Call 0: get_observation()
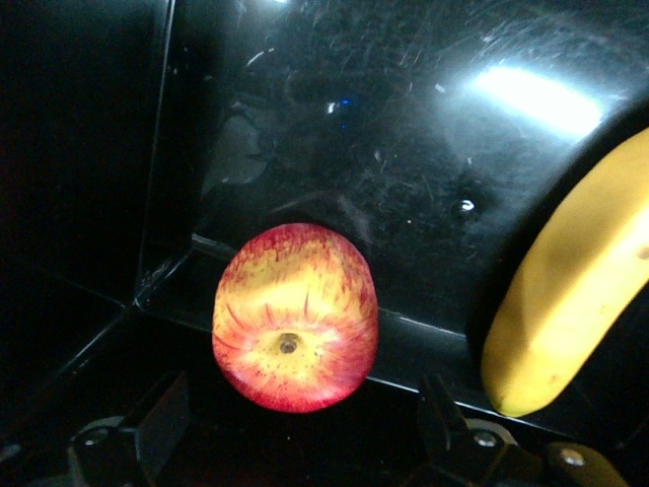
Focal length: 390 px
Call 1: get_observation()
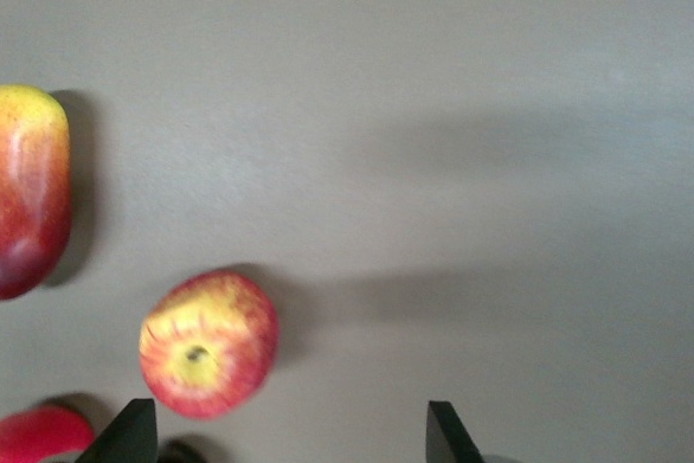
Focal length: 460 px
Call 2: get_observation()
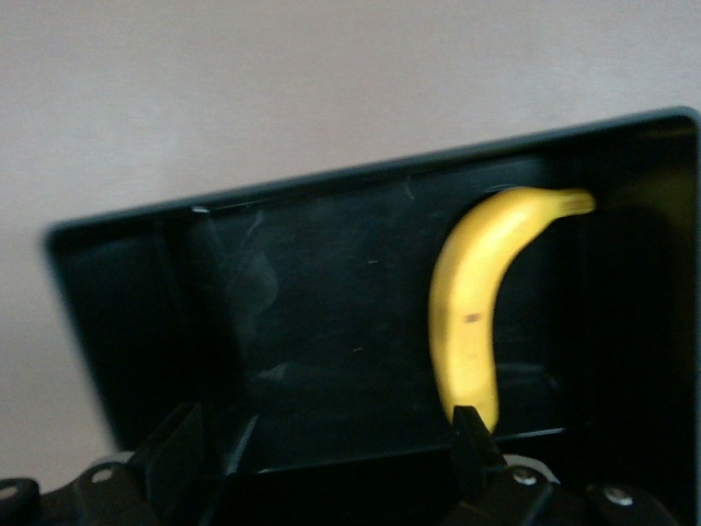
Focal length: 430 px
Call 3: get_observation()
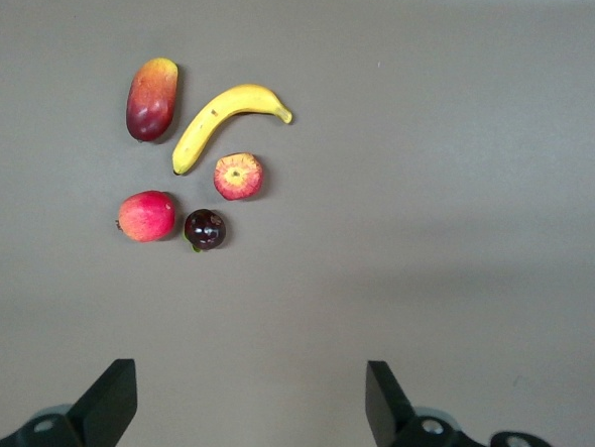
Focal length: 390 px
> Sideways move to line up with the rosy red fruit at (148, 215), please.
169 millimetres to the left
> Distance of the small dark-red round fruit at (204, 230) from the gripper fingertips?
408 millimetres
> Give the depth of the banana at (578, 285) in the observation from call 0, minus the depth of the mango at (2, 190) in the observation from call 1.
-73 millimetres
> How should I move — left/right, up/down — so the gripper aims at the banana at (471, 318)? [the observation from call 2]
85 millimetres to the right, then 21 millimetres up
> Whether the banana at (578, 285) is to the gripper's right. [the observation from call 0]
yep
